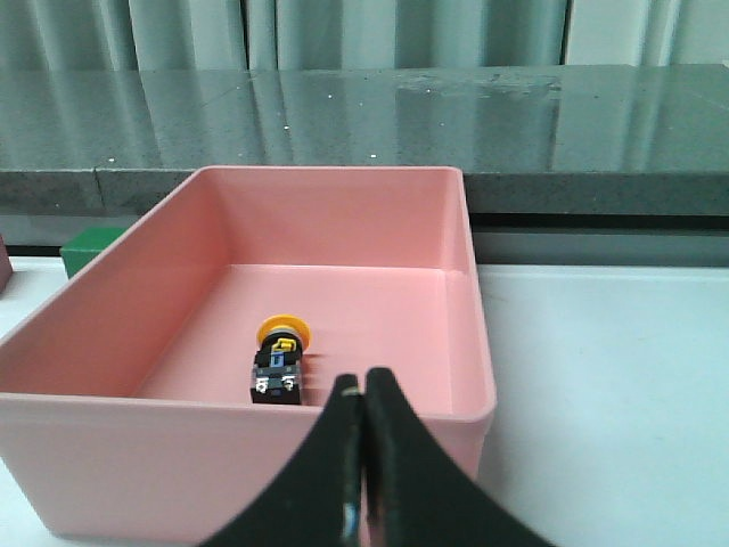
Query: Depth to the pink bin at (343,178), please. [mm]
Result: ~505 mm
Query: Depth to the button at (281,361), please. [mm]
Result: ~359 mm
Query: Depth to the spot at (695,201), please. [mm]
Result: ~501 mm
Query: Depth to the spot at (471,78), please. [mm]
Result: ~954 mm
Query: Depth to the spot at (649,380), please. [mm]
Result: ~394 mm
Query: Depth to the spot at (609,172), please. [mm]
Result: ~498 mm
